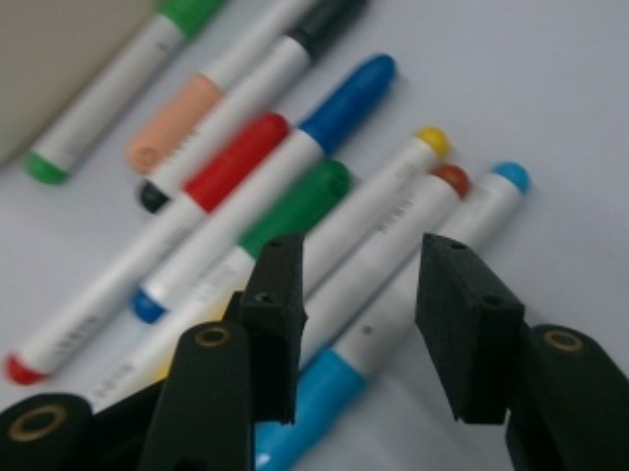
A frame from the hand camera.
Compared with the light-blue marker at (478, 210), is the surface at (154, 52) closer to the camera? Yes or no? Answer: No
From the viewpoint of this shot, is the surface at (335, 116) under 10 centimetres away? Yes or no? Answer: No
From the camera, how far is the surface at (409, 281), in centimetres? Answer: Approx. 14.1 centimetres
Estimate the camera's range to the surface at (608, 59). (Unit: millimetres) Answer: Approx. 167 millimetres
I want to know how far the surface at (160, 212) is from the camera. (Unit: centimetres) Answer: Approx. 16.7 centimetres
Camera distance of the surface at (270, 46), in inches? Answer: Approx. 7.1 inches
